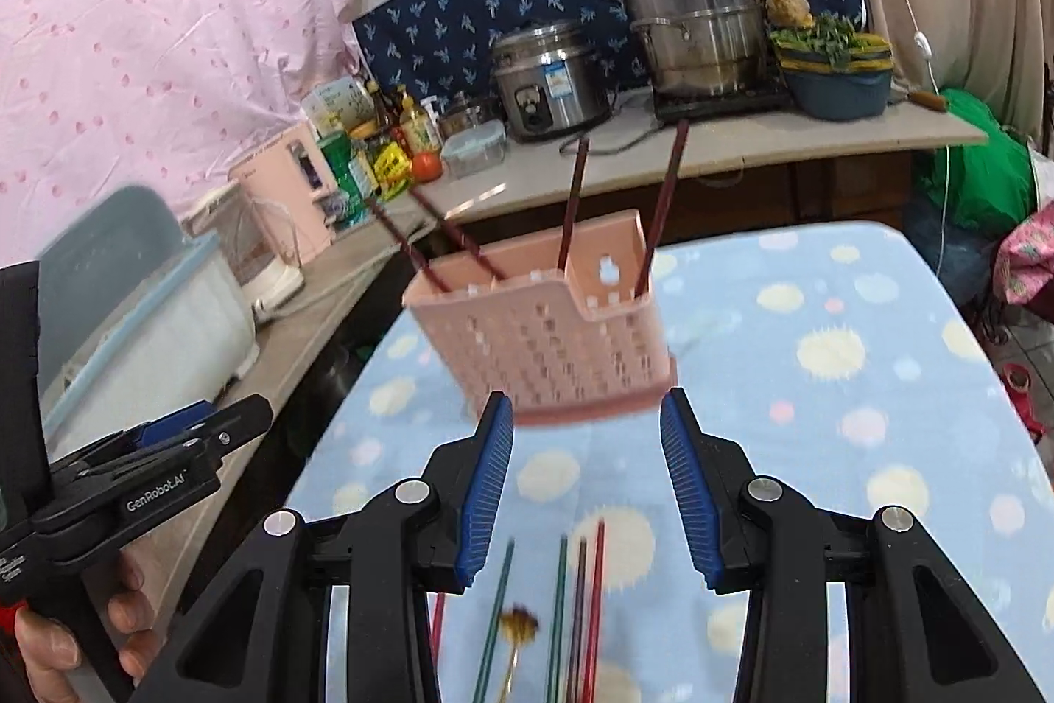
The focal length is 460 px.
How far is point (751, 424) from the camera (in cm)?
31.9
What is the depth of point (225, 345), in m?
0.44
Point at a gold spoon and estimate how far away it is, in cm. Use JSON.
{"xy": [518, 626], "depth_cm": 23.3}
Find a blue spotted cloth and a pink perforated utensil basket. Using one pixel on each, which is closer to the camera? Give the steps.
Blue spotted cloth: pixel (429, 40), depth ≈ 113.6 cm
Pink perforated utensil basket: pixel (568, 343), depth ≈ 33.0 cm
Compare the depths: 33.0 < 113.6
Answer: pink perforated utensil basket
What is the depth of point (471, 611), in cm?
25.4
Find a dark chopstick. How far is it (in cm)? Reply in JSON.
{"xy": [683, 127], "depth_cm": 29.7}
